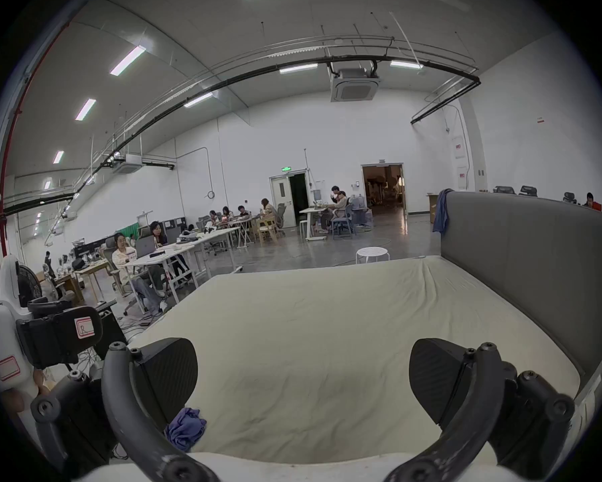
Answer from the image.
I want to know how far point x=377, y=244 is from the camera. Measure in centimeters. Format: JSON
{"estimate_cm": 373.6}
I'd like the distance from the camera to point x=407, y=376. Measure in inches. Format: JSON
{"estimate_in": 16.8}
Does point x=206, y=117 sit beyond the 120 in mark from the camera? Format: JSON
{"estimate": true}
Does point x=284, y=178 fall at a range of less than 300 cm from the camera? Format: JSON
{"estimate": false}
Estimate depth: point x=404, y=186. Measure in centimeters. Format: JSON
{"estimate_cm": 645.5}
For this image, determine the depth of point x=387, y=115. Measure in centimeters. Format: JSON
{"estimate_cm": 588.3}
